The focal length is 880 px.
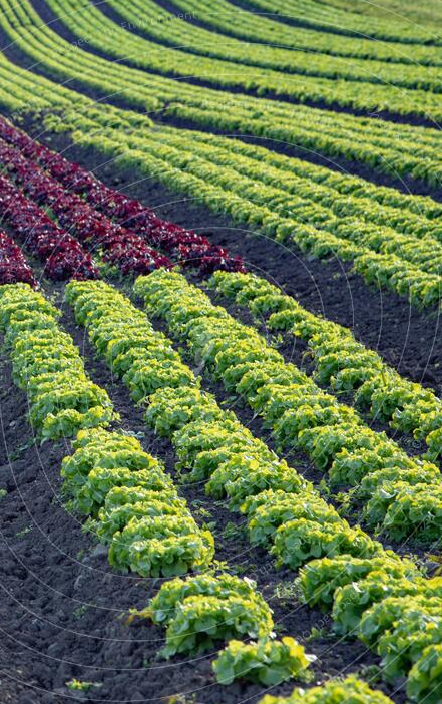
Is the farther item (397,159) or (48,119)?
(48,119)

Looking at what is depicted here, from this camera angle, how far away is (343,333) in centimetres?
1784

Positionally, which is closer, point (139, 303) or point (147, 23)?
point (139, 303)

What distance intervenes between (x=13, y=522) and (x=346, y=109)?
1136 inches

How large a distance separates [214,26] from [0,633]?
54.1 m

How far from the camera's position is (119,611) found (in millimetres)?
10362

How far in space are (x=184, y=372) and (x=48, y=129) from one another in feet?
86.4

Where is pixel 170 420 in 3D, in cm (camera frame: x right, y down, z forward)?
(-80, 109, 1405)

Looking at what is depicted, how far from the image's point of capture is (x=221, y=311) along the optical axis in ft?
60.4

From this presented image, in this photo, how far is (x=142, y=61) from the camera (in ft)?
171

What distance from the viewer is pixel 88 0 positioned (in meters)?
69.4

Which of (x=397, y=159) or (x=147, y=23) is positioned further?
(x=147, y=23)

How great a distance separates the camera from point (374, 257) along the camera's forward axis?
20.4 meters

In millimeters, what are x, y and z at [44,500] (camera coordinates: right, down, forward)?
(-2672, 2254, 13283)

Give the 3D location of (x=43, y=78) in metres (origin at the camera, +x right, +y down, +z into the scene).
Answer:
(-10.18, -15.66, 51.10)

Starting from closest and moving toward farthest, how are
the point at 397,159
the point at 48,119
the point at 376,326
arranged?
1. the point at 376,326
2. the point at 397,159
3. the point at 48,119

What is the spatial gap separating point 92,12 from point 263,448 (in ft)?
200

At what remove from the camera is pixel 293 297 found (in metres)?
20.6

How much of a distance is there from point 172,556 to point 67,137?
30.2 metres

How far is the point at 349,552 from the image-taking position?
34.1 feet

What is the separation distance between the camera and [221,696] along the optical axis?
27.9ft

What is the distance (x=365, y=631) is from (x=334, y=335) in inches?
352

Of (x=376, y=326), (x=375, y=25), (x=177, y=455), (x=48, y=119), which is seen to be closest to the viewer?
(x=177, y=455)
